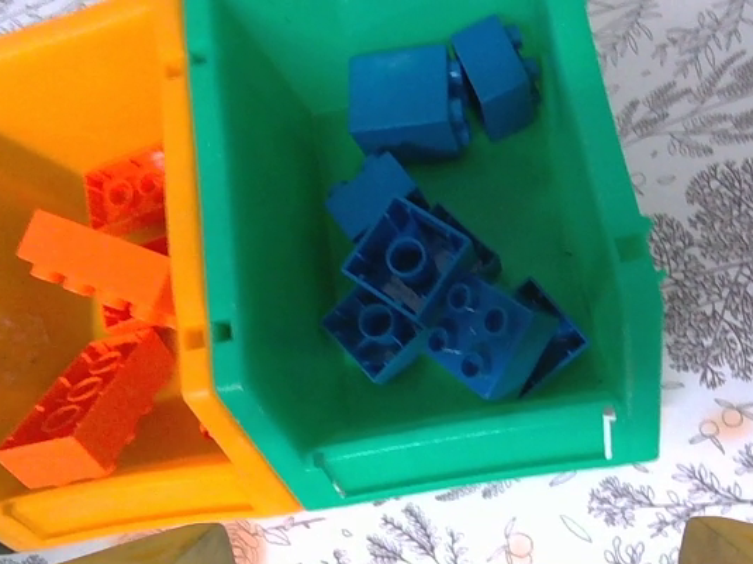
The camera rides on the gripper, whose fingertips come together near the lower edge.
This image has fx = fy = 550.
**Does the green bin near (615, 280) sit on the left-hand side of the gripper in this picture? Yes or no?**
No

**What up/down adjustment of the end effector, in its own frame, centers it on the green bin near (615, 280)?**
It's 2.6 centimetres up.

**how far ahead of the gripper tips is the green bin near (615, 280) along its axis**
That'd be 6.1 centimetres.

